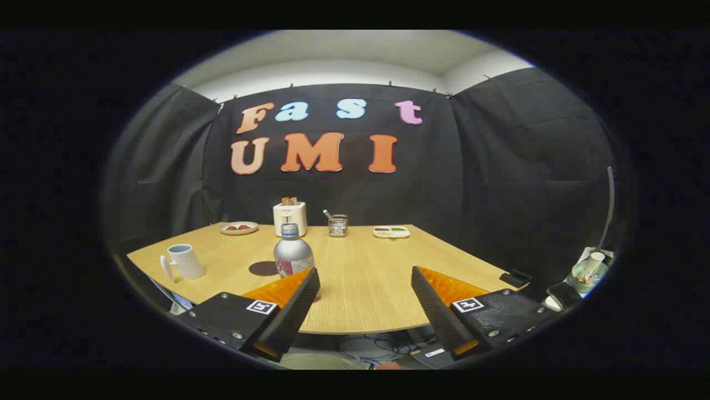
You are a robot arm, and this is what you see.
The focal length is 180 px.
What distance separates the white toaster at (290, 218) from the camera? 712 millimeters.
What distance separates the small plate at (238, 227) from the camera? 786 millimeters.
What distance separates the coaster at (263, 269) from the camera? 410 millimeters.
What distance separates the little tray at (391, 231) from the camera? 785 millimeters.
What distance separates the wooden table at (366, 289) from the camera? 346 millimeters.
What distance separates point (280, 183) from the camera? 955 millimeters.
